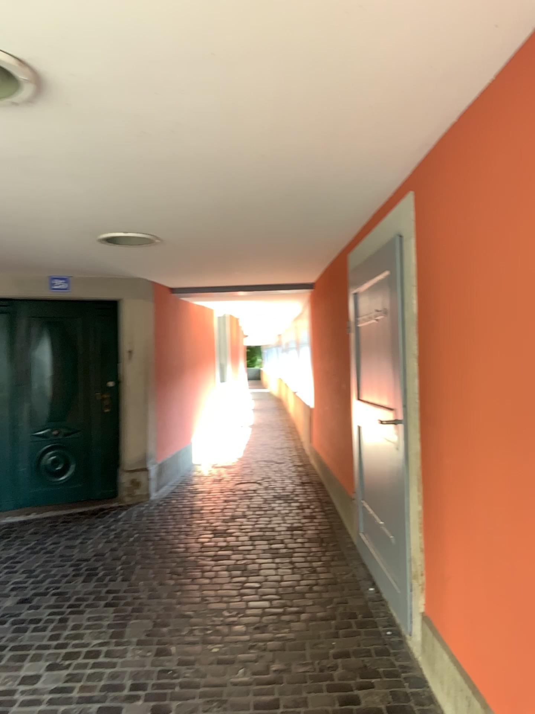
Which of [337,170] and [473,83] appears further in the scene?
[337,170]

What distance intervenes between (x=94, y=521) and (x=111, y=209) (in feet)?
8.99

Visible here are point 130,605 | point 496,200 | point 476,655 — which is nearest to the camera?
point 496,200

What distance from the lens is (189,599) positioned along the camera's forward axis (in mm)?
3283

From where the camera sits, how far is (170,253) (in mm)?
4387

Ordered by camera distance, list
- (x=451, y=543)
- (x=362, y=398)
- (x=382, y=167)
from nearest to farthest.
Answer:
(x=451, y=543) → (x=382, y=167) → (x=362, y=398)

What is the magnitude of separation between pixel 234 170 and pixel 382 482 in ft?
5.83

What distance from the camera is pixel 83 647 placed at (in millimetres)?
2809

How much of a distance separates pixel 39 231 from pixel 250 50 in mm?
2368

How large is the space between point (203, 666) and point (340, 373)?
9.08 feet

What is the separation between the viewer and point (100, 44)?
4.82 feet

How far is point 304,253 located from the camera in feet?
15.2

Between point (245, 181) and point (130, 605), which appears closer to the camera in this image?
point (245, 181)

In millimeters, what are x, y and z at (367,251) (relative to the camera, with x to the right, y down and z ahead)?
(563, -589, 3387)

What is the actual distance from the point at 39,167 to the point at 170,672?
218 centimetres

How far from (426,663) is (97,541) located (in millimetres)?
2624

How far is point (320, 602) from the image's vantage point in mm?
3207

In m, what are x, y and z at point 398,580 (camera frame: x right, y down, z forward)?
(0.62, 1.07, 2.83)

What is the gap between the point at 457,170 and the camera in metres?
2.02

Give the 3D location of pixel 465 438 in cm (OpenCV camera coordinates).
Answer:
(67, 28, 202)

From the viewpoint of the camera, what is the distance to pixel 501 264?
170 cm

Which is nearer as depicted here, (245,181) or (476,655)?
(476,655)

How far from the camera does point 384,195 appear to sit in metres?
2.91
